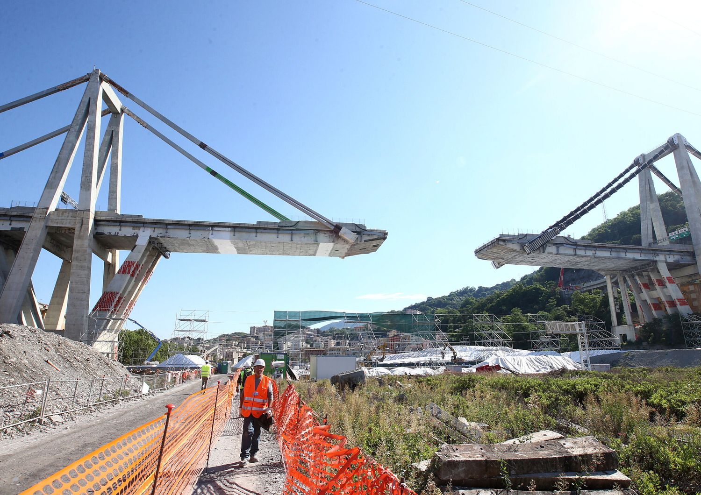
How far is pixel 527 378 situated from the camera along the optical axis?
13406 mm

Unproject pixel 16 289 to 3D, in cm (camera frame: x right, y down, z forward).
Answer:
(-1972, 247, 2277)

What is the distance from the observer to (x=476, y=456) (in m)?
4.05

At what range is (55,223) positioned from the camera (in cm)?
2439

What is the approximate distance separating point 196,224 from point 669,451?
2691cm

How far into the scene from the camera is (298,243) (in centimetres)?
2730

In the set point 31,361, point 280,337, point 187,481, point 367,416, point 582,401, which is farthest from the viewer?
point 280,337

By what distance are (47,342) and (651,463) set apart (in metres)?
19.0

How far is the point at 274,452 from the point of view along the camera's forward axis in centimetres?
696

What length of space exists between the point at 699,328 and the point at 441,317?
39249 millimetres

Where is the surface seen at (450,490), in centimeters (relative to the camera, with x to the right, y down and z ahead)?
(98, 238, 379)

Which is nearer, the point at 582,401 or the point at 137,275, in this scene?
the point at 582,401

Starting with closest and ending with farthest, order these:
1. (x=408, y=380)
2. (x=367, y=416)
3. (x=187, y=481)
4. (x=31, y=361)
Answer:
1. (x=187, y=481)
2. (x=367, y=416)
3. (x=31, y=361)
4. (x=408, y=380)

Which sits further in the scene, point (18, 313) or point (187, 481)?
point (18, 313)

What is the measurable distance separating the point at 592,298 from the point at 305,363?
46172 mm

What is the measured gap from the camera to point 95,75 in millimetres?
27531

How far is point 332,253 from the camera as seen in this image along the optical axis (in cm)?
2991

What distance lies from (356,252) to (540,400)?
2077 cm

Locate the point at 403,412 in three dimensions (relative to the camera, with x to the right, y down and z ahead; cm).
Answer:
(114, 356, 833)

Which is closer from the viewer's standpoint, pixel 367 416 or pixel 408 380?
pixel 367 416

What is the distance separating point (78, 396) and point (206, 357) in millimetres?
41374

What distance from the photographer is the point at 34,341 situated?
48.7 ft

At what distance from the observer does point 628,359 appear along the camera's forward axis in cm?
2975
